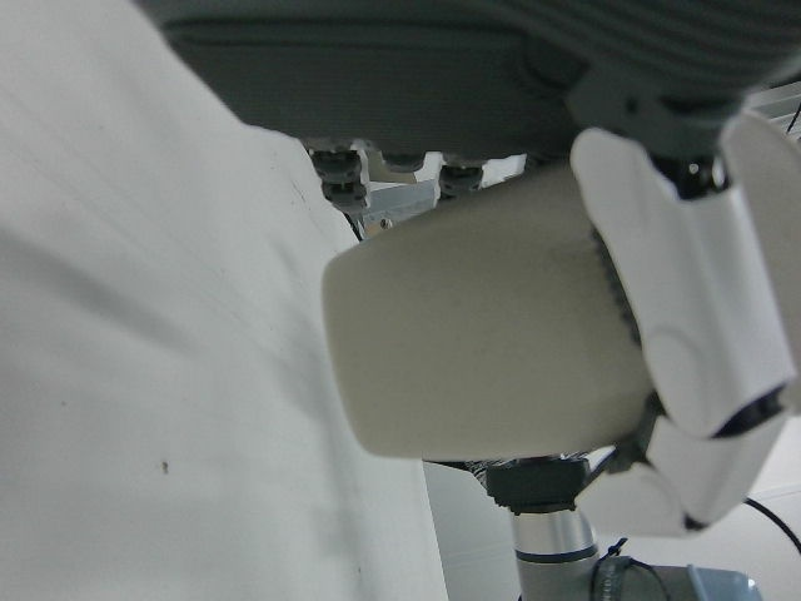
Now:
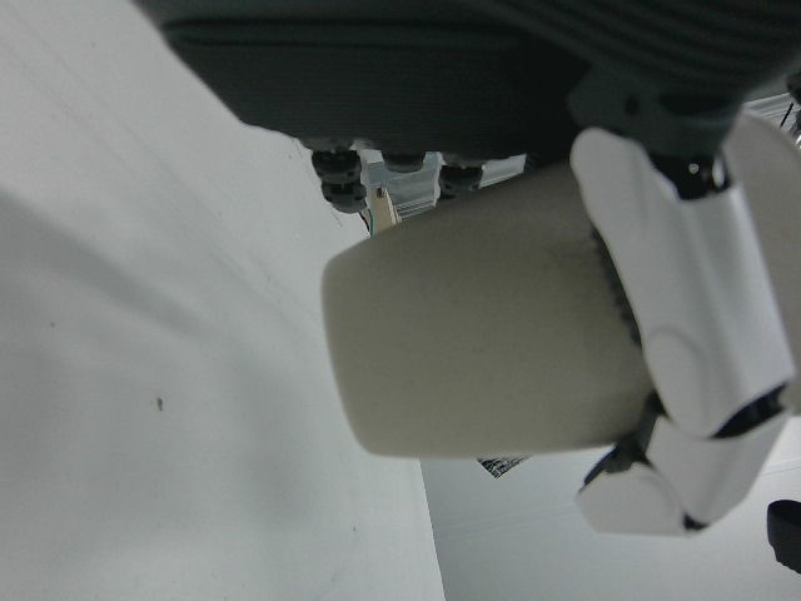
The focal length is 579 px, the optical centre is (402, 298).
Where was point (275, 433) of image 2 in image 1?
[279, 482]
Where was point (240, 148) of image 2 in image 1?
[243, 202]
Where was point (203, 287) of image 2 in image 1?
[206, 346]
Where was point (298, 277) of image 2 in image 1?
[301, 322]
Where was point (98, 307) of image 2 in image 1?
[105, 380]
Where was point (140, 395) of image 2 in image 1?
[146, 461]
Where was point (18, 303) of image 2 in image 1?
[31, 388]
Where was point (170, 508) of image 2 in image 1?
[175, 570]
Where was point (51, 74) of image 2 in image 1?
[62, 162]
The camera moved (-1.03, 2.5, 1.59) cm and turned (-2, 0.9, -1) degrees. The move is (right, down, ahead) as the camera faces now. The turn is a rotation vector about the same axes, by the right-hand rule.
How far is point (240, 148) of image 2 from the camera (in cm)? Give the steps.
Match in image 1: (243, 202)
Lens distortion: small
With the camera's turn undone = (243, 202) rotated by (2, -0.9, 1) degrees = (234, 178)
Disparity in y = 178 - 148 = 30 px
Pixels from centre = 178 - 298 = -120 px
Depth = (focal length * move down - pixels from centre * move ahead) / disparity = (579 * 2.5 - (-120) * 1.59) / 30 = (1447.5 - (-190.8)) / 30 = 1638.3 / 30 = 54.6 cm
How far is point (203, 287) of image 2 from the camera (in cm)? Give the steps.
Match in image 1: (206, 346)
Lens distortion: small
With the camera's turn undone = (206, 346) rotated by (2, -0.9, 1) degrees = (196, 322)
Disparity in y = 322 - 287 = 35 px
Pixels from centre = 322 - 298 = 24 px
Depth = (focal length * move down - pixels from centre * move ahead) / disparity = (579 * 2.5 - 24 * 1.59) / 35 = (1447.5 - 38.16) / 35 = 1409.34 / 35 = 40.3 cm
